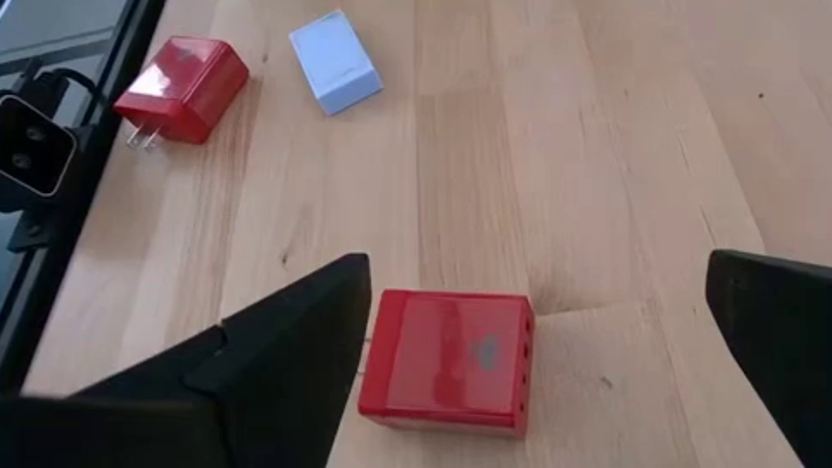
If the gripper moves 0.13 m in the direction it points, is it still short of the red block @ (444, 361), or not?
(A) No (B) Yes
A
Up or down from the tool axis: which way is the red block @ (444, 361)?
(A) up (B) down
B
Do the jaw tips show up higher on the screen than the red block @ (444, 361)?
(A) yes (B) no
A
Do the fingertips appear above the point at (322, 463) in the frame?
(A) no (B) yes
B
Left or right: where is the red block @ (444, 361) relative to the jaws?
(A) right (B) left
B
